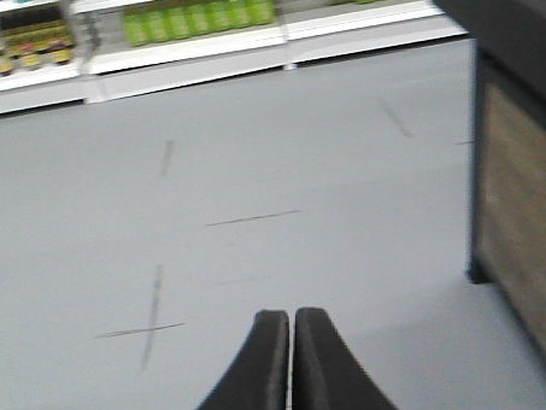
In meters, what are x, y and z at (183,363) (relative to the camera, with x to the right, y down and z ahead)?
(-0.205, 0.365, 1.375)

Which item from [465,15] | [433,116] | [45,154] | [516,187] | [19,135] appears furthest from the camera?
[19,135]

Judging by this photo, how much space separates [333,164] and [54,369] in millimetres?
1073

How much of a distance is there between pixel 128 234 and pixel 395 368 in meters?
0.95

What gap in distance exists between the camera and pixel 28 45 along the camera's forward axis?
2846mm

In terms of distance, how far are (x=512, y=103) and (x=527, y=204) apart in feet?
0.60

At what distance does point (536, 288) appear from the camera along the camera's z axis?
3.566ft

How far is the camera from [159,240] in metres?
1.80

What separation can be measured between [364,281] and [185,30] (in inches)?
72.17

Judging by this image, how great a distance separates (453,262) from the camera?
1.52 meters

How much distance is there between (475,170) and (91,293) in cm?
104.9

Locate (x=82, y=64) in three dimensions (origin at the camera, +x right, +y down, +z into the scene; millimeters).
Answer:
(-890, -657, 2819)

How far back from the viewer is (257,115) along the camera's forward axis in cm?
244.6

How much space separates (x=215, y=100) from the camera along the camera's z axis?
2642mm

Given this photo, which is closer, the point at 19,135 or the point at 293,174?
the point at 293,174

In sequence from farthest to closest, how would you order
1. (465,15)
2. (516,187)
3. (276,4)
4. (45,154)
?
(276,4) → (45,154) → (516,187) → (465,15)

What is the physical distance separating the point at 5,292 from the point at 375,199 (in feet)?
3.61

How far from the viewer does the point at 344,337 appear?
1.36m

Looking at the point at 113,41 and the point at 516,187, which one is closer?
the point at 516,187

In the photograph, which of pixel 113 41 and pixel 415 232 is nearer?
pixel 415 232

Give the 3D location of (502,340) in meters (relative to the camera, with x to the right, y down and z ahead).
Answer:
(0.496, 0.295, 1.285)

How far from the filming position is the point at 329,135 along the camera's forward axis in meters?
2.20

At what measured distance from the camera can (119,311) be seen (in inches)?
61.41
